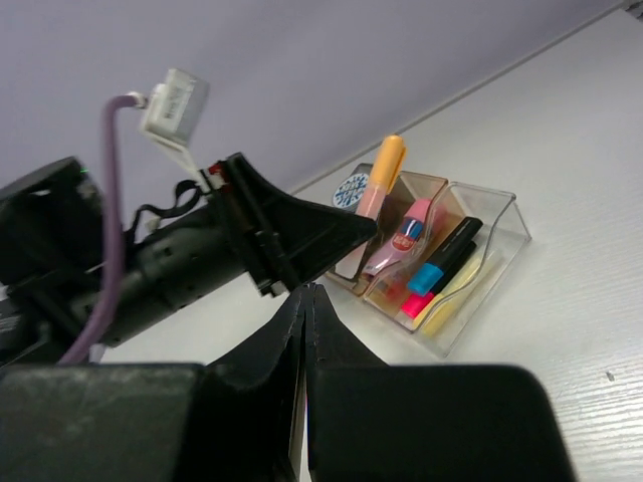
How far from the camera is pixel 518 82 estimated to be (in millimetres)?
546

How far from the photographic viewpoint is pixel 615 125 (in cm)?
40.9

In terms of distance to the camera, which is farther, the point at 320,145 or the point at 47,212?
the point at 320,145

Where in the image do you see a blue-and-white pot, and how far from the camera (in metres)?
[351, 190], 0.511 metres

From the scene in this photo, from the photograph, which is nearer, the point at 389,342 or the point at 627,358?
the point at 627,358

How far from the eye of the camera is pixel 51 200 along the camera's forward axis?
0.688ft

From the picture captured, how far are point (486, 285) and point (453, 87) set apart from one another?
39.1 cm

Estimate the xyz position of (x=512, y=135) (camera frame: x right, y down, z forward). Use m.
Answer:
(0.237, -0.136, 0.494)

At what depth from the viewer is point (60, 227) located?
0.215 m

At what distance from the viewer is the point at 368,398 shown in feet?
0.104

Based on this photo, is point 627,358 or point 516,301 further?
point 516,301

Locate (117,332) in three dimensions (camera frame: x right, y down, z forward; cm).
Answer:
(-13.0, 5.6, 24.8)

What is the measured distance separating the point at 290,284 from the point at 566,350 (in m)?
0.230

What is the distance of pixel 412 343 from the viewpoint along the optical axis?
0.408 metres

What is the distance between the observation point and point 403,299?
430 mm

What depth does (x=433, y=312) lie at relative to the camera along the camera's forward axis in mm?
389

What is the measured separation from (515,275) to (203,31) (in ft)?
1.819

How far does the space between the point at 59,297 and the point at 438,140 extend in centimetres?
51.6
